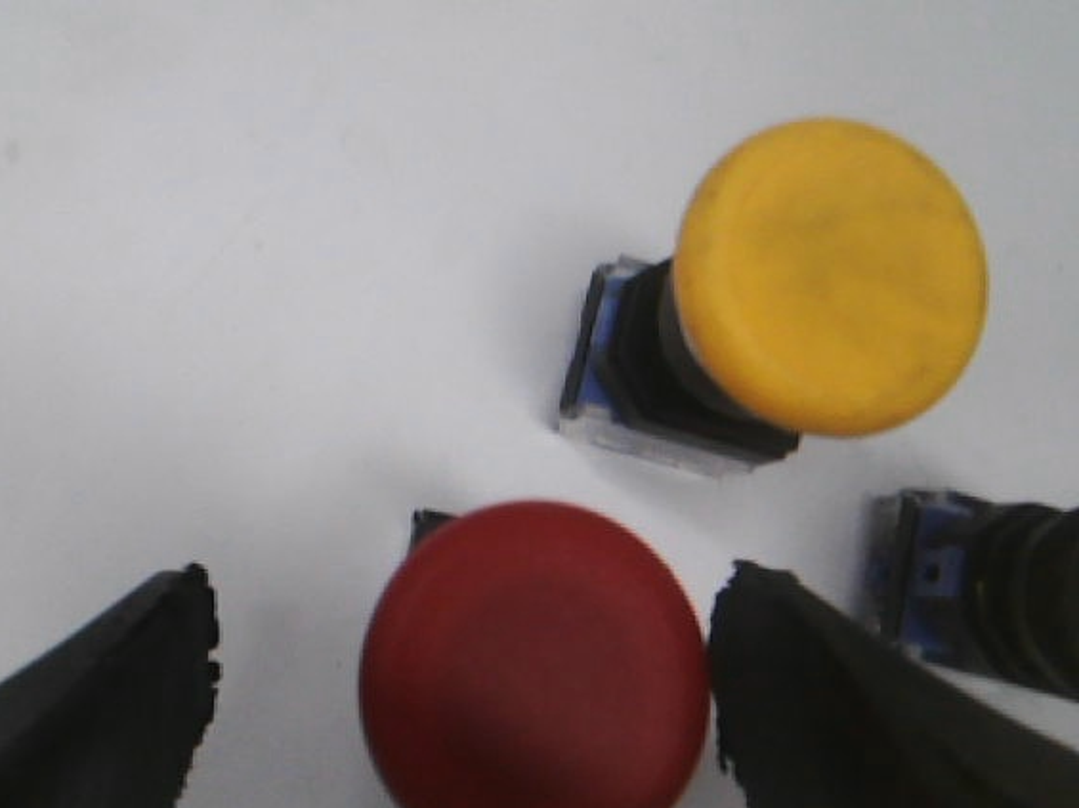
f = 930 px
How much jaw opening does the yellow button at (831, 262) require? Reply in plain English.

To grasp the yellow button at (831, 262), the gripper must open about 1.5 inches.

Let me know the depth of the yellow button at (831, 262). Reply in plain English.

As far as I can tell, the yellow button at (831, 262) is 4.4 inches from the camera.

